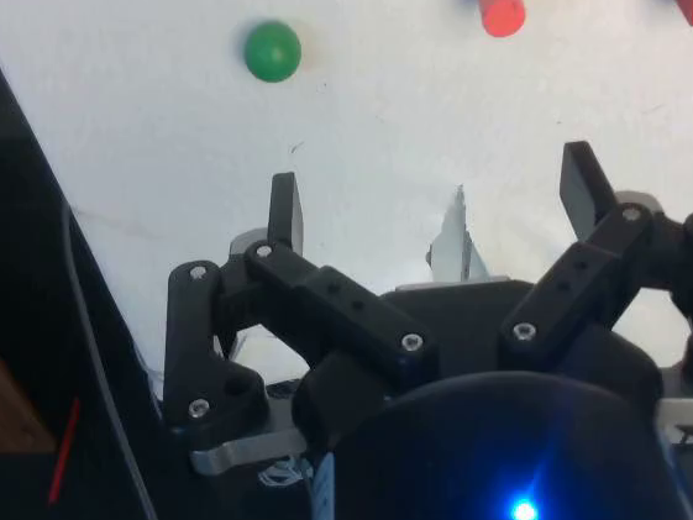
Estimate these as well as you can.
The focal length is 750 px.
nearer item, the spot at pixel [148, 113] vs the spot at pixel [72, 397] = The spot at pixel [148, 113]
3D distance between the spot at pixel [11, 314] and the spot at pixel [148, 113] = 1599 millimeters
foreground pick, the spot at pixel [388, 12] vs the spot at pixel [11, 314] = The spot at pixel [388, 12]
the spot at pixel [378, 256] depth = 770 millimeters
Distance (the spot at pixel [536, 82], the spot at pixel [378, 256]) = 242 millimeters
